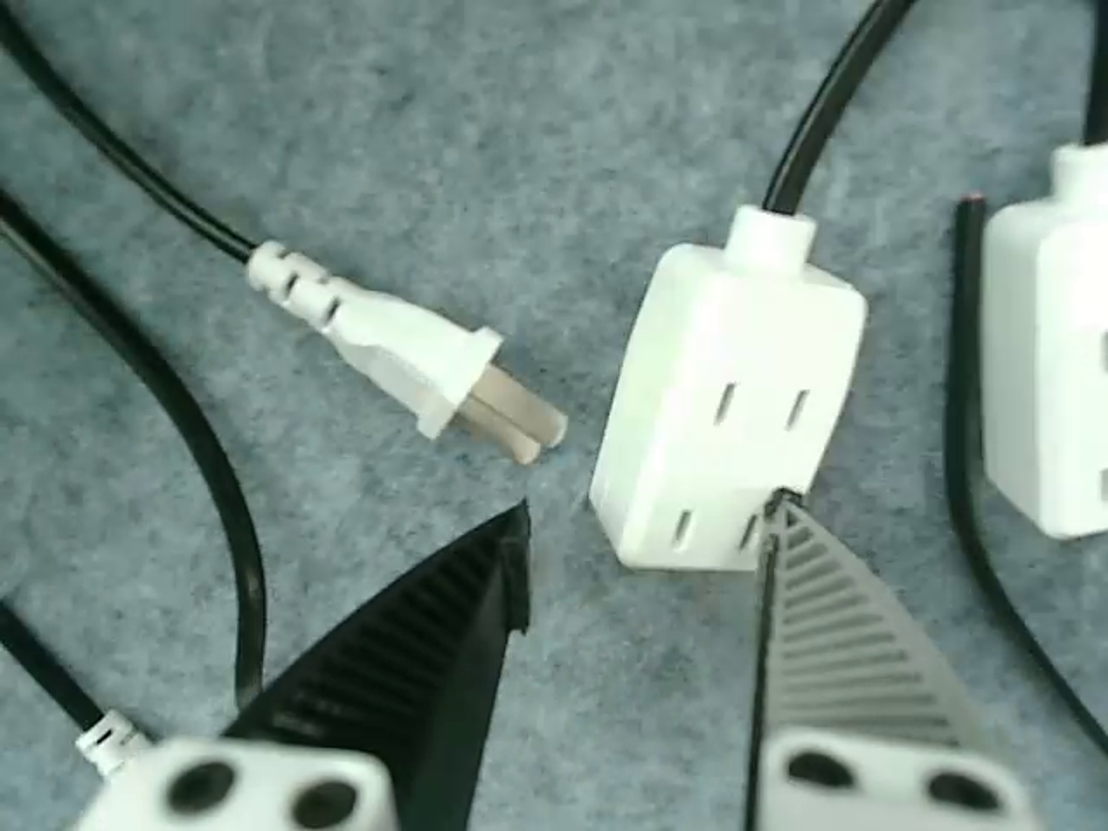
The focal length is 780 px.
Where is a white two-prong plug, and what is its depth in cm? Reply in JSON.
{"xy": [433, 364], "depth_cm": 11.5}
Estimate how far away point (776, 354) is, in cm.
11.1
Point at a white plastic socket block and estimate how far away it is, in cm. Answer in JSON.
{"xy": [740, 355], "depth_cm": 11.0}
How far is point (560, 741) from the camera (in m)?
0.169
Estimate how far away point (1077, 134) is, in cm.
11.4
